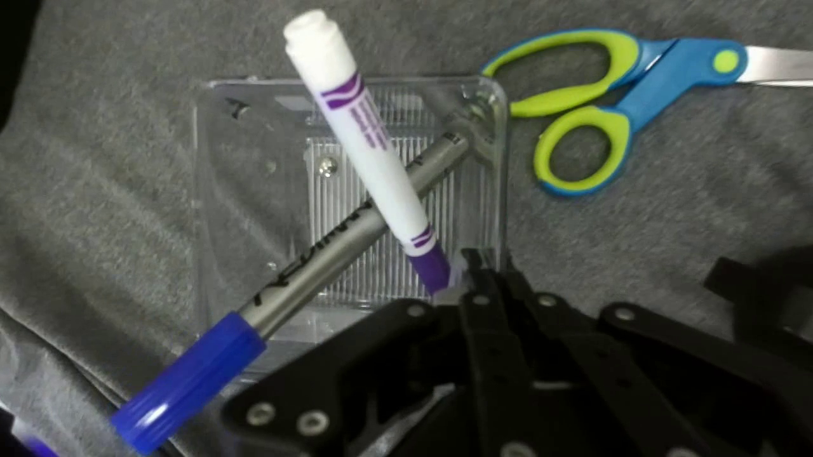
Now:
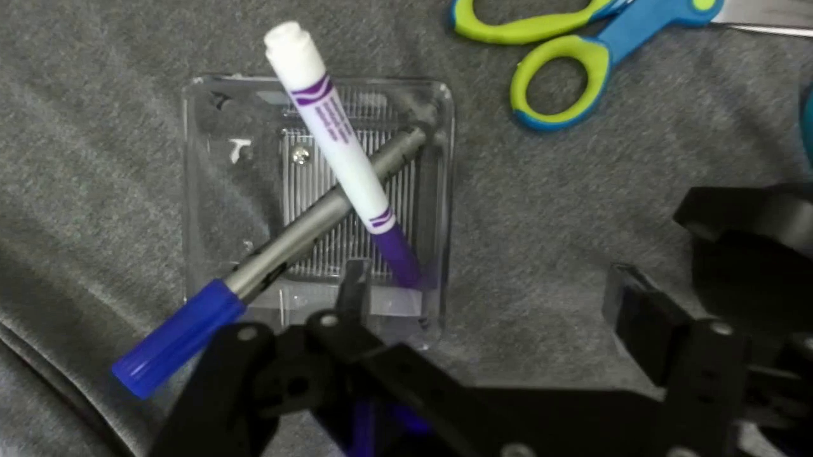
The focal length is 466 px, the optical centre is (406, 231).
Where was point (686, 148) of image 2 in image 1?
[721, 205]
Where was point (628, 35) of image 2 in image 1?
[648, 103]
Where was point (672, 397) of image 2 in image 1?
on the gripper
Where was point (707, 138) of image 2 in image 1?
[742, 194]
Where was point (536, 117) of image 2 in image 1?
[560, 186]
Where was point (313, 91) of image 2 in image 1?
moved
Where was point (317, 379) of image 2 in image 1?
on the gripper
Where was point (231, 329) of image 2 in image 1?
on the gripper
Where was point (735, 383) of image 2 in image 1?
on the gripper
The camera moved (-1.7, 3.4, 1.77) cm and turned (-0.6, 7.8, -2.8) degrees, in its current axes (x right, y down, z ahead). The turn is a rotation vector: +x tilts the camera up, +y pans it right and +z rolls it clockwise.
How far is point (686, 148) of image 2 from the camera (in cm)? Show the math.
Match in image 1: (721, 205)
Lens distortion: small
Corrected for the turn = (721, 205) rotated by (0.6, -7.8, 2.8) degrees = (637, 215)
Parallax in y = 215 - 148 = 67 px
Pixels from centre = 215 - 231 = -16 px
Depth = (focal length · move down - pixels from centre · move ahead) / parallax = (466 · 3.4 - (-16) · 1.77) / 67 = (1584.4 - (-28.32)) / 67 = 1612.72 / 67 = 24.1 cm
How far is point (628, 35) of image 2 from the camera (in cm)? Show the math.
Match in image 1: (648, 103)
Lens distortion: small
Corrected for the turn = (648, 103) rotated by (0.6, -7.8, 2.8) degrees = (578, 115)
Parallax in y = 115 - 35 = 80 px
Pixels from centre = 115 - 231 = -116 px
Depth = (focal length · move down - pixels from centre · move ahead) / parallax = (466 · 3.4 - (-116) · 1.77) / 80 = (1584.4 - (-205.32)) / 80 = 1789.72 / 80 = 22.4 cm
